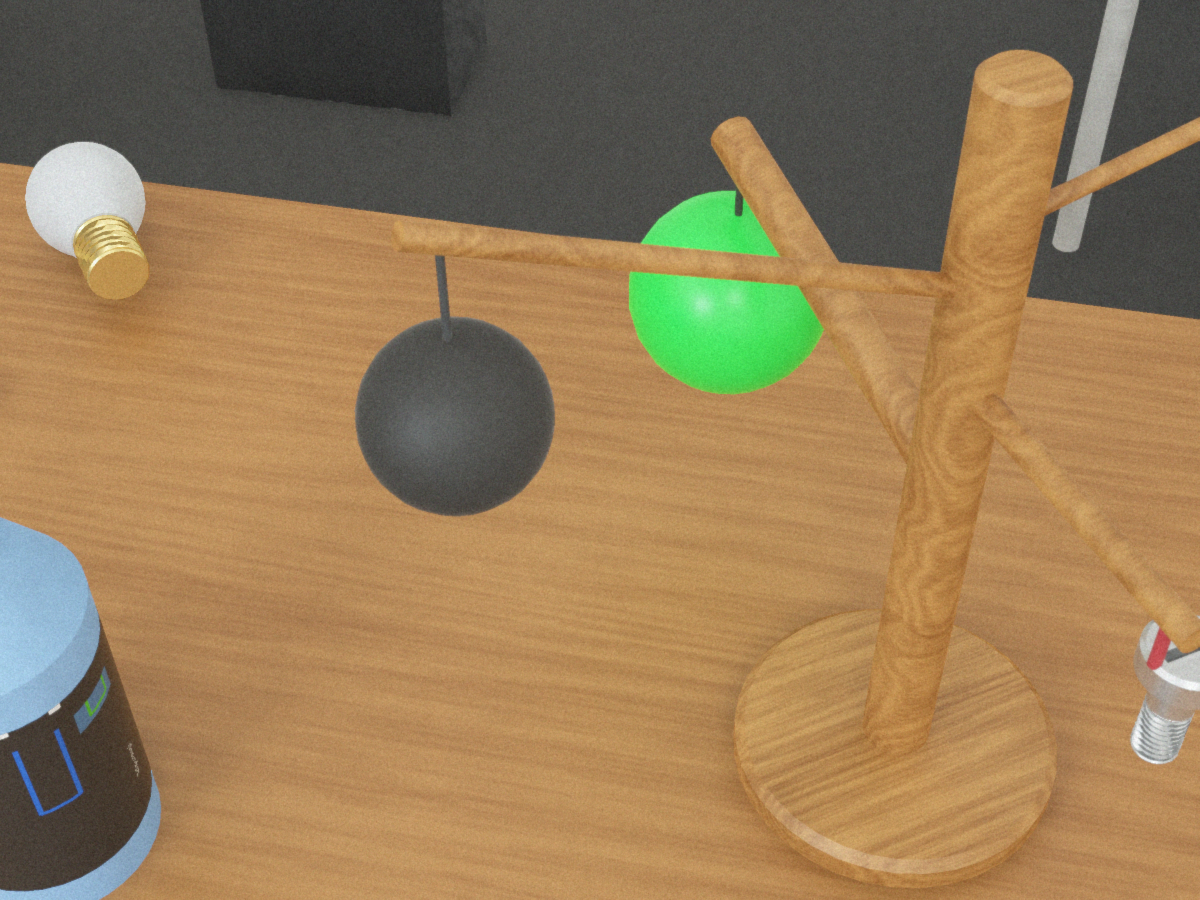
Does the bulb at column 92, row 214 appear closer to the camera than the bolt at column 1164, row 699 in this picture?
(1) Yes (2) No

2

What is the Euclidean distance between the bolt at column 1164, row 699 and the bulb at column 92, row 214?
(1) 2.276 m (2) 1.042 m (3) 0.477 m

3

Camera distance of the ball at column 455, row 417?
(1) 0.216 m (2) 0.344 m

2

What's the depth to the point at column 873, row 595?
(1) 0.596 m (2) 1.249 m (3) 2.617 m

1

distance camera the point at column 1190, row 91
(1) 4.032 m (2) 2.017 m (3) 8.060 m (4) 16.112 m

2

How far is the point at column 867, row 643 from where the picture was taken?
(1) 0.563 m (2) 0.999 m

1

